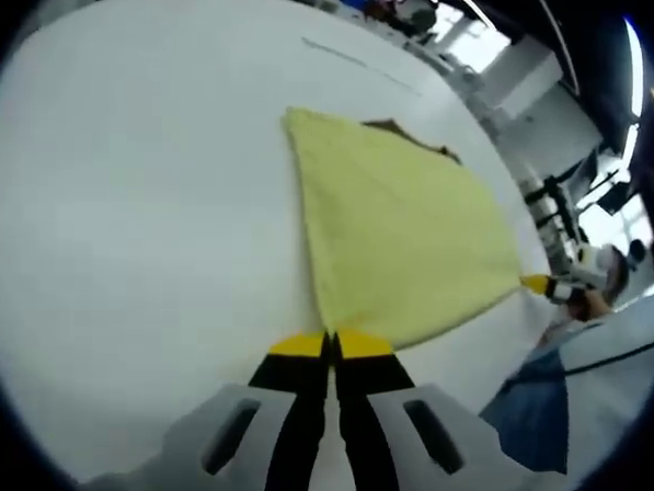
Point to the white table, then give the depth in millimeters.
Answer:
(134, 217), 100 millimeters

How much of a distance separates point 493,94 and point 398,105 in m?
4.40

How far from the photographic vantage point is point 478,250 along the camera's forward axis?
22.4 centimetres

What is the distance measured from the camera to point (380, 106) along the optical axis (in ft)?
0.93

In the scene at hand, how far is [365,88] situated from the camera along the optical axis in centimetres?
29.4

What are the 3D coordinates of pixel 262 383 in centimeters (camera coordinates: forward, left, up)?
(7.0, 2.3, -4.9)

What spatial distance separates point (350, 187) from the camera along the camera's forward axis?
16.6 centimetres

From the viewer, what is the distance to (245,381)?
0.10 meters

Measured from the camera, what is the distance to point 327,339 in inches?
4.35

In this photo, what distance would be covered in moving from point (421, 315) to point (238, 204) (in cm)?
14.3

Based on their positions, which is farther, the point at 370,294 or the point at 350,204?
the point at 350,204

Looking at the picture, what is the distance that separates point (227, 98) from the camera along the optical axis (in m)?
0.17

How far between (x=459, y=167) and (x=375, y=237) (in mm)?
260

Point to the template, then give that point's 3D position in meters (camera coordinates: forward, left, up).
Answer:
[385, 125], at (0.241, -0.068, 0.140)

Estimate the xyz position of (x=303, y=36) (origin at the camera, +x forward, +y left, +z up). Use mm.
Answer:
(315, 46, 403)

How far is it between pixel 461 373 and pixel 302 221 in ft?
0.62

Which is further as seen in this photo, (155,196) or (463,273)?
(463,273)

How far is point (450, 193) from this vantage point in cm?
24.2

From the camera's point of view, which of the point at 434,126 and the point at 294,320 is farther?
the point at 434,126
